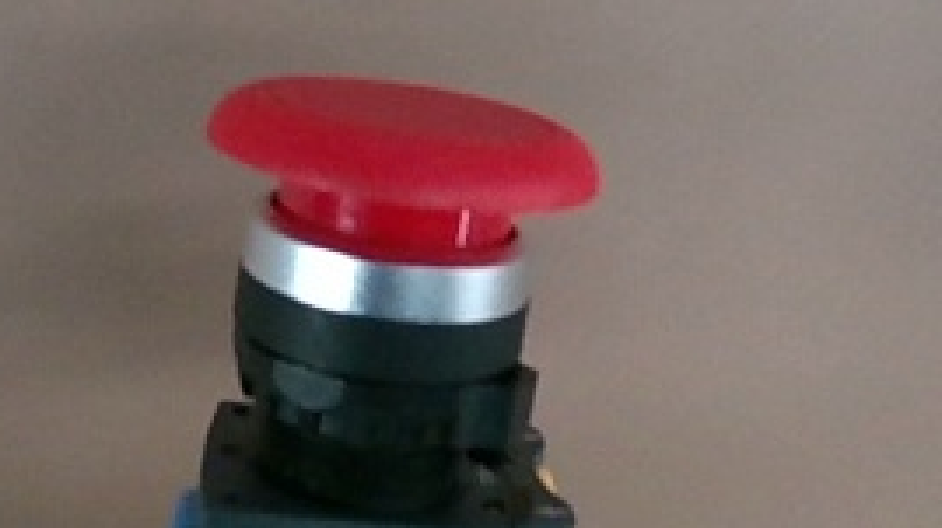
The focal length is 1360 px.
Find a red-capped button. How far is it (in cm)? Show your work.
Location: (390, 169)
Edges: (219, 149), (591, 195)
Size in pixels = √((591 - 219)² + (195 - 149)²) = 375 px
Physical size ≈ 3.7 cm
Distance from the camera = focal length × physical size / size in pixels = 1360 × 3.7 / 375 = 13.4 cm
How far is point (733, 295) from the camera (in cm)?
31.9
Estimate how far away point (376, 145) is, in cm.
13.0
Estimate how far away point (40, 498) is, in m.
0.343
